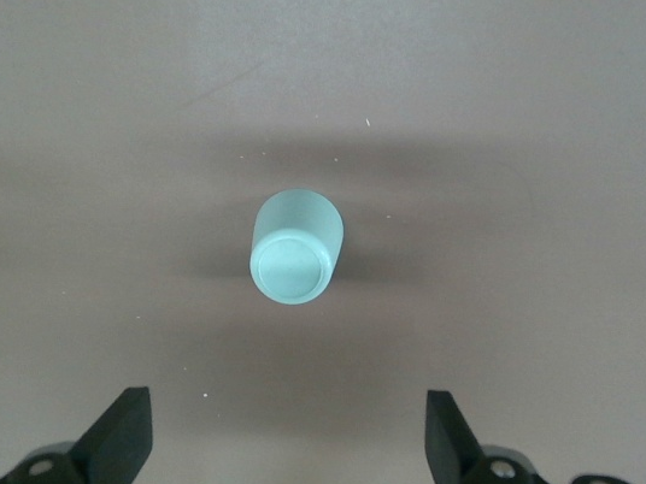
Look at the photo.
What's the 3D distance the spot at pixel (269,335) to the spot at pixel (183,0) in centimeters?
Just about 28.6cm.
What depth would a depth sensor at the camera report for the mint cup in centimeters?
31.5cm from the camera.
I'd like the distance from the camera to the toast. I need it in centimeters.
This photo doesn't show any toast.
